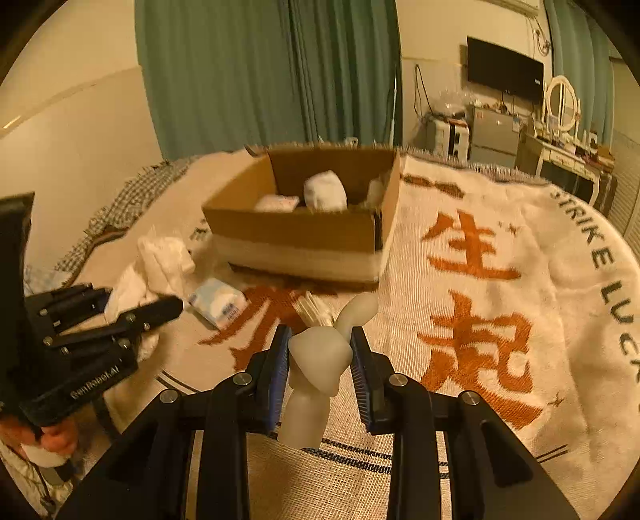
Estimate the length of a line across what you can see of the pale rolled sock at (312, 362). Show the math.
True size ≈ 2.5 cm
Edge pixels: (289, 352), (342, 375)
Size in the image = √((342 − 289)² + (375 − 352)²) = 58 px
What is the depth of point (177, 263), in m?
0.157
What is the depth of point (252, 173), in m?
0.355
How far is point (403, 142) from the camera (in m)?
1.865
